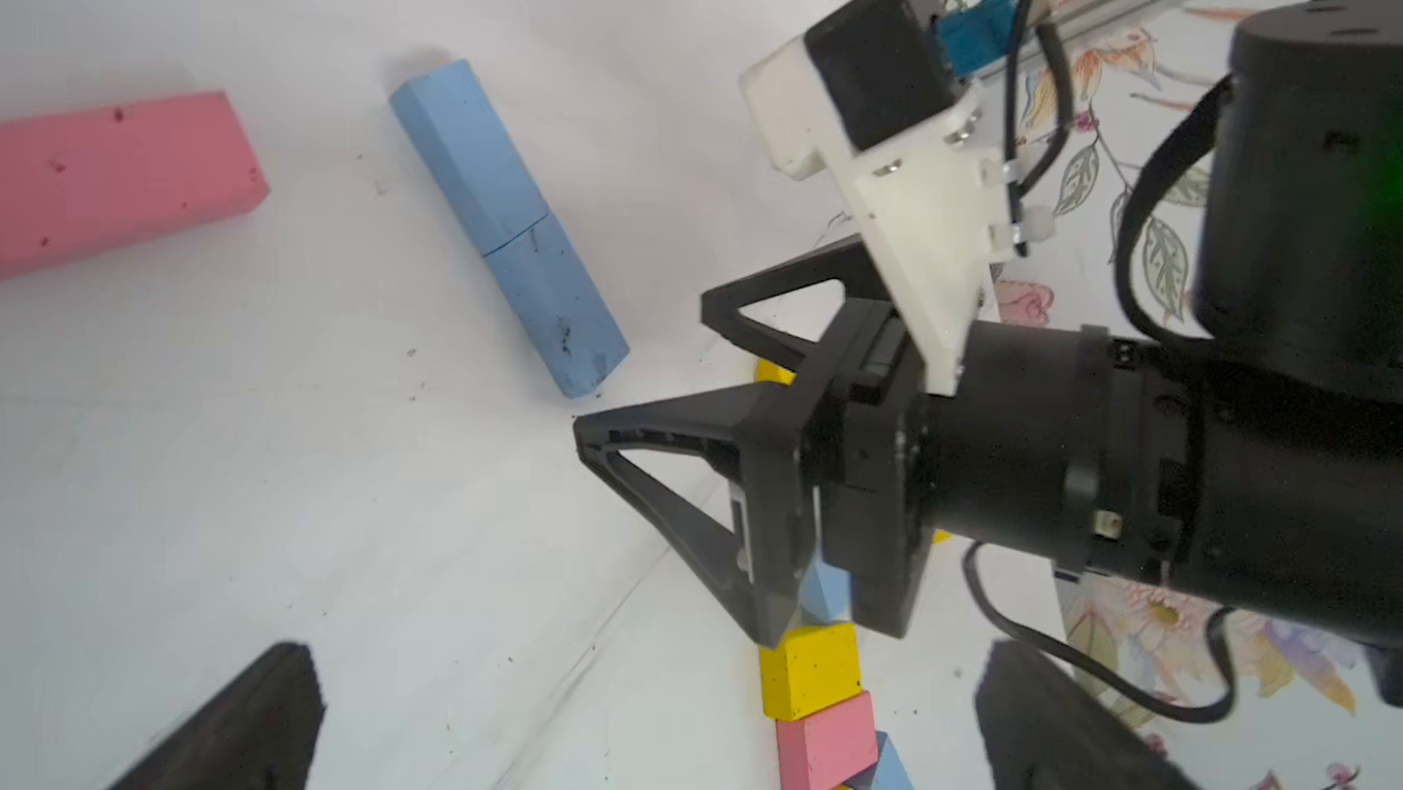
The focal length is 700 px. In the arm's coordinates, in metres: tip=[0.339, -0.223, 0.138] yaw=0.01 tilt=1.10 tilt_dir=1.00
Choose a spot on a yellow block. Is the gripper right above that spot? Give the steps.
Yellow block: at (810, 674)
Spot straight below the gripper: (281, 636)
Gap right in the image ≈ 0.221 m
Gap up in the image ≈ -0.025 m
Image right, in the arm's axes = (cos(yaw), sin(yaw)) = (cos(0.01), sin(0.01)) = (1.000, 0.010)
Image up, in the arm's axes = (-sin(yaw), cos(yaw)) = (-0.010, 1.000)
Move = gap right × image right + gap up × image up = 0.221 × (1.000, 0.010) + (-0.025) × (-0.010, 1.000) = (0.221, -0.023) m
New position = tip + move = (0.339, -0.223) + (0.221, -0.023) = (0.560, -0.246) m
Distance to move = √(0.221² + (-0.023)²) = 0.222 m
Lined up (within 0.02 m)? 0.222 ≥ 0.02, so no
